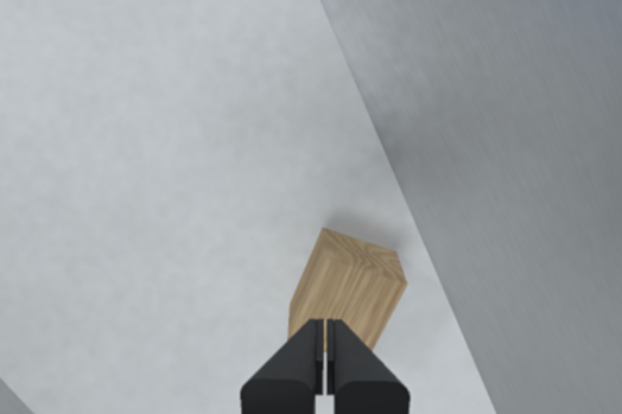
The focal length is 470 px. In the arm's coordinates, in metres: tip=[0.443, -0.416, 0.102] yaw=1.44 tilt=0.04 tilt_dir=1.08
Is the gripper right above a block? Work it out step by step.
Block: pixel (348, 286)
Where the gripper would land: (320, 229)
Gap right in the picture ~ 0.011 m
Gap up in the picture ~ -0.013 m
Picture right, in the arm's axes = (cos(yaw), sin(yaw)) = (cos(1.44), sin(1.44)) = (0.130, 0.991)
Picture up, in the arm's axes = (-sin(yaw), cos(yaw)) = (-0.991, 0.130)
Move = gap right * picture right + gap up * picture up = 0.011 * (0.130, 0.991) + (-0.013) * (-0.991, 0.130) = (0.014, 0.009) m
Goal = tip + move = (0.443, -0.416) + (0.014, 0.009) = (0.457, -0.407) m
Length of the move = sqrt(0.014**2 + 0.009**2) = 0.017 m
Lined up (within 0.02 m)? 0.017 < 0.02, so yes
